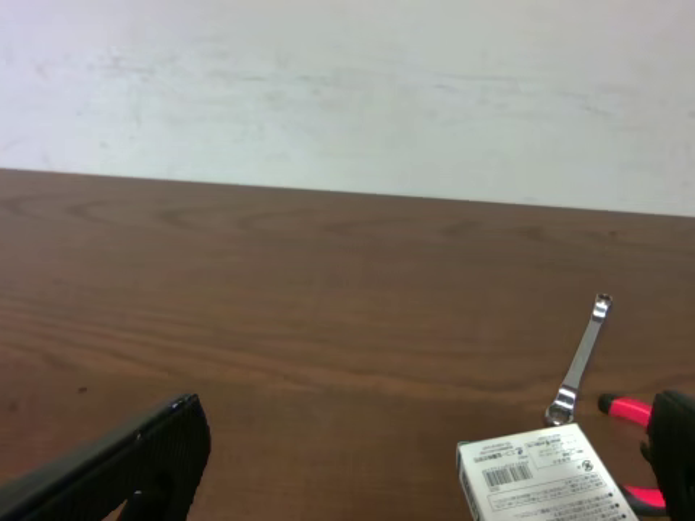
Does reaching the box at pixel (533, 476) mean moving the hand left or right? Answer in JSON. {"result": "right"}
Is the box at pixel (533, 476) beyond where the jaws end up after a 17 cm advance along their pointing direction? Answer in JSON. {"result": false}
